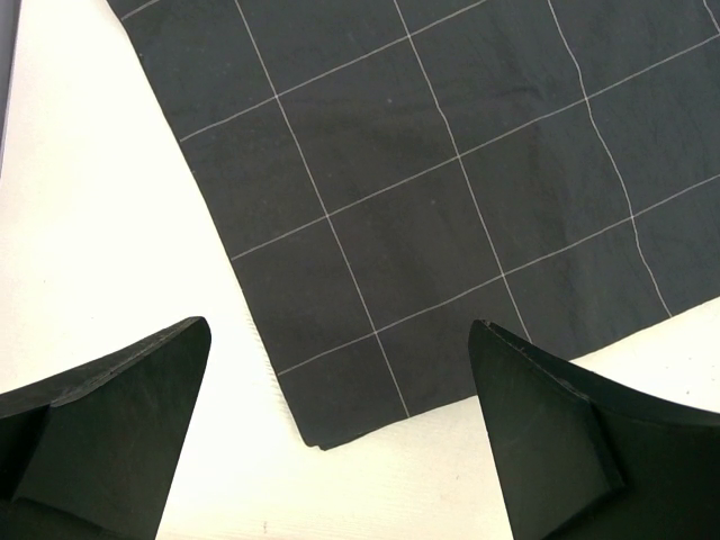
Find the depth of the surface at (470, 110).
around 29.5 cm

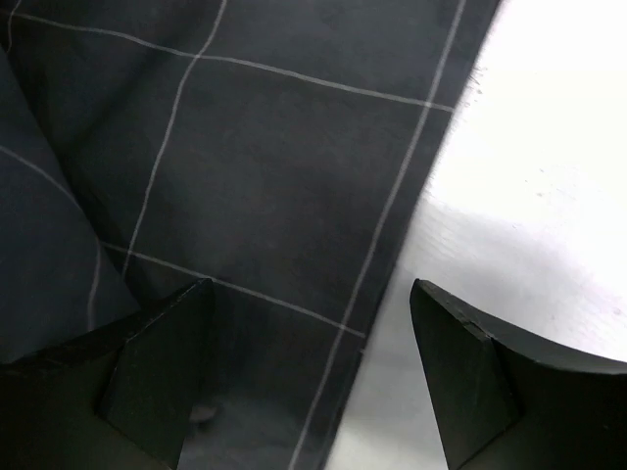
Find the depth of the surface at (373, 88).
around 14.9 cm

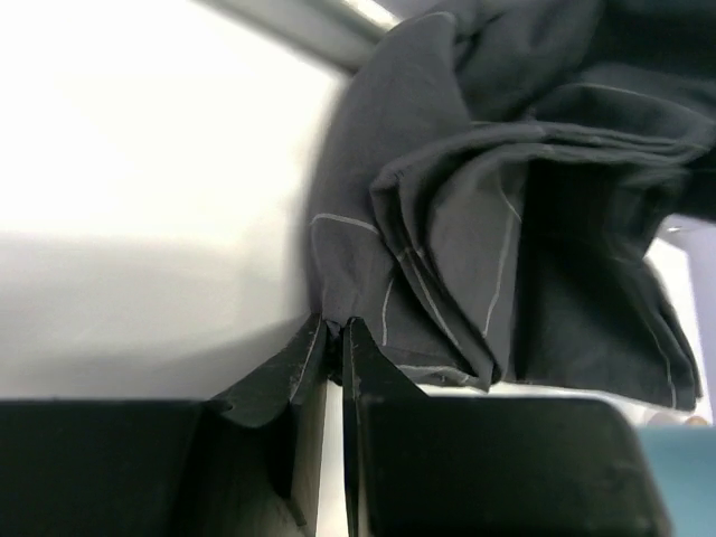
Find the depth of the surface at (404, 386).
around 8.5 cm

